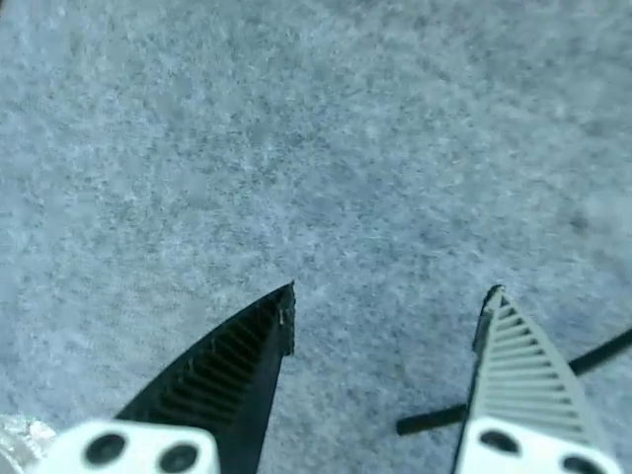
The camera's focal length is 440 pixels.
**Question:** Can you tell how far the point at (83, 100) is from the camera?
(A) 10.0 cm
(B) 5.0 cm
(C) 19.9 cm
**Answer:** (C)

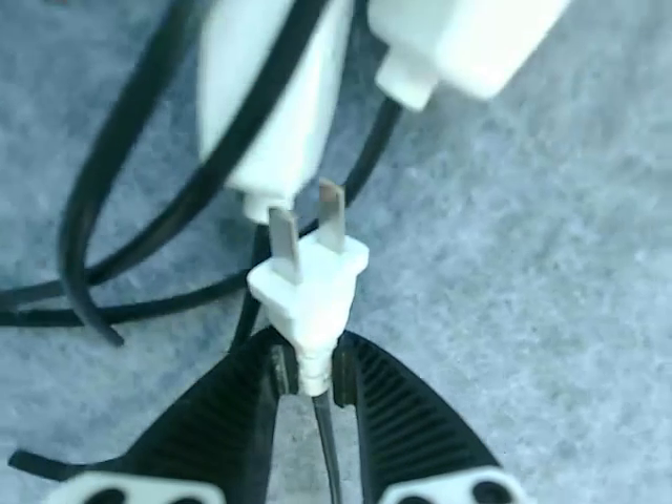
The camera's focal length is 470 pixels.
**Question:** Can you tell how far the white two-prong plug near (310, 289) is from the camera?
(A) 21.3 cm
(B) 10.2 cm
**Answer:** (B)

